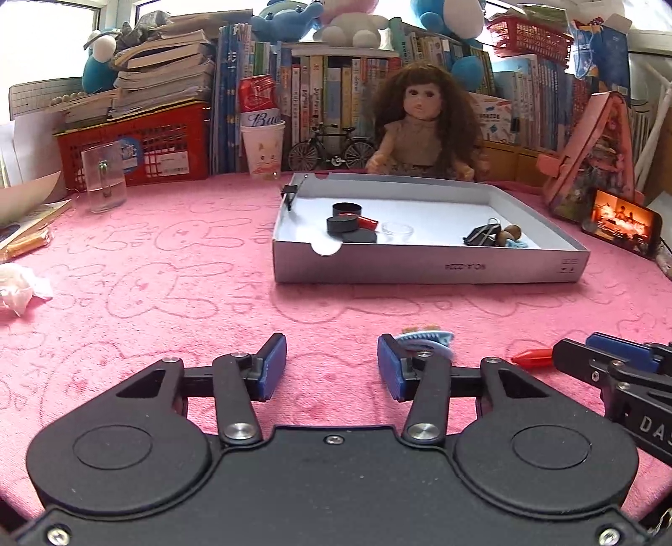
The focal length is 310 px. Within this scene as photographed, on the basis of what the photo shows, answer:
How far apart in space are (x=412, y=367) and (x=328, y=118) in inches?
22.29

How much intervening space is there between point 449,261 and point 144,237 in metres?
0.310

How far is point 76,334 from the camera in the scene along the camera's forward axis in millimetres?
163

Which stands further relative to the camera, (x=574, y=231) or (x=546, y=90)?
(x=546, y=90)

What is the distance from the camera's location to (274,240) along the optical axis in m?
0.217

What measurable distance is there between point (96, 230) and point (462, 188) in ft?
1.702

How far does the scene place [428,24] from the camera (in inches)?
18.94

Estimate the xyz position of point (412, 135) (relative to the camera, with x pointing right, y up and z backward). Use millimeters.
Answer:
(131, 217, -484)

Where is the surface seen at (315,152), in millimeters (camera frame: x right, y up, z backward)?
(-35, 211, -562)

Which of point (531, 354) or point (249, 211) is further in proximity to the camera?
point (249, 211)

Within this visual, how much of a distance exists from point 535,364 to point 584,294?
145mm

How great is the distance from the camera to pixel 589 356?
0.118 m

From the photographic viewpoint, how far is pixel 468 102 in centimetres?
43.5

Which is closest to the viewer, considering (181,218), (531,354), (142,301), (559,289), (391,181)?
(531,354)

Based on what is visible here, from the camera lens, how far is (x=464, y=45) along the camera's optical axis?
504 millimetres

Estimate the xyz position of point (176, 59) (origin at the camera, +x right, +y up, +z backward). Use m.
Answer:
(-0.286, 0.372, -0.424)

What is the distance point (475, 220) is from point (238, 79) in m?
0.466

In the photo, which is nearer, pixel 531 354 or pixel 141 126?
pixel 531 354

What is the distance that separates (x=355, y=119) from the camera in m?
0.569

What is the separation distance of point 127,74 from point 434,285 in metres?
0.641

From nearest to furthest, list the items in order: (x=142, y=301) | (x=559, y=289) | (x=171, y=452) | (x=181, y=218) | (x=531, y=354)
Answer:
1. (x=171, y=452)
2. (x=531, y=354)
3. (x=142, y=301)
4. (x=559, y=289)
5. (x=181, y=218)

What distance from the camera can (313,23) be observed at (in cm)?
51.8

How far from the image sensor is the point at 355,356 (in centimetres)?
17.3
